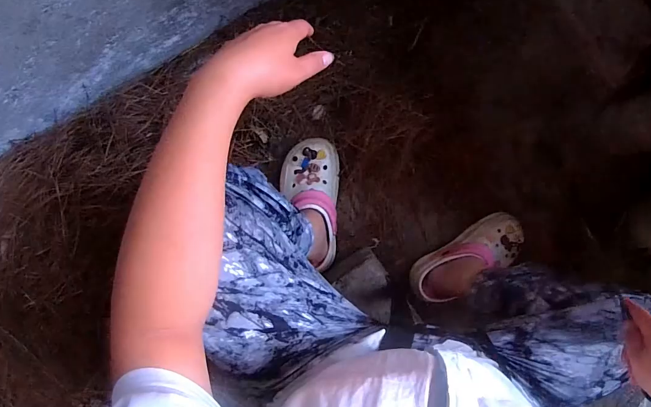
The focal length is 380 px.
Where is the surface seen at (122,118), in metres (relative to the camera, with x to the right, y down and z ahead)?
(-0.454, -0.178, 0.719)

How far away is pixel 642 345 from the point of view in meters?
0.260

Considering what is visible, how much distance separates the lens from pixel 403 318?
44.0cm

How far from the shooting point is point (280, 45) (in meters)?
0.290

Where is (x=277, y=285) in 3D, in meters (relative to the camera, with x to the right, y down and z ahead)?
(-0.051, 0.082, 0.371)

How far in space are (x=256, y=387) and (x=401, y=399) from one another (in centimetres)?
22.6

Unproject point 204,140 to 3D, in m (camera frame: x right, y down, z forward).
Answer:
(-0.086, -0.043, 0.253)

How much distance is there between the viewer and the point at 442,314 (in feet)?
2.359

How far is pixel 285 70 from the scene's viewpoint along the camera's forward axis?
288 mm

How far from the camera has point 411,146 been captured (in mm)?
682

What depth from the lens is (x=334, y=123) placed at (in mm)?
733

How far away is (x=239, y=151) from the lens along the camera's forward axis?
757mm

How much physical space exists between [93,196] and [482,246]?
786 millimetres

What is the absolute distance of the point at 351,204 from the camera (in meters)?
0.761
